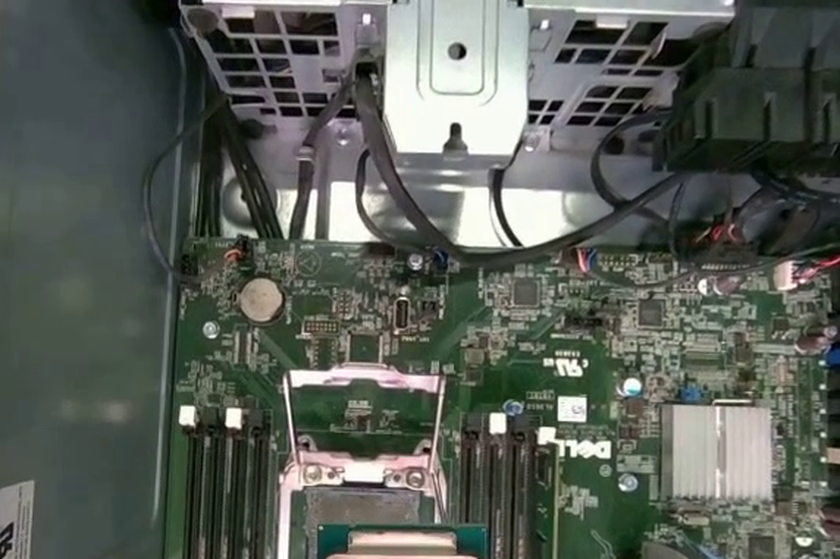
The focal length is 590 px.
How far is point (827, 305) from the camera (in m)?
0.268
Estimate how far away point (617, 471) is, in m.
0.265
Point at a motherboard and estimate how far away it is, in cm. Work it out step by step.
Position in the image: (629, 432)
Endpoints: (171, 440), (828, 484)
Span in pixels = sqrt((828 - 171)^2 + (484 - 440)^2) = 658 px
True span ≈ 30.0 cm
Depth = focal length * true span / span in pixels = 590 * 30.0 / 658 = 26.9 cm
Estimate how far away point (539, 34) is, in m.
0.211
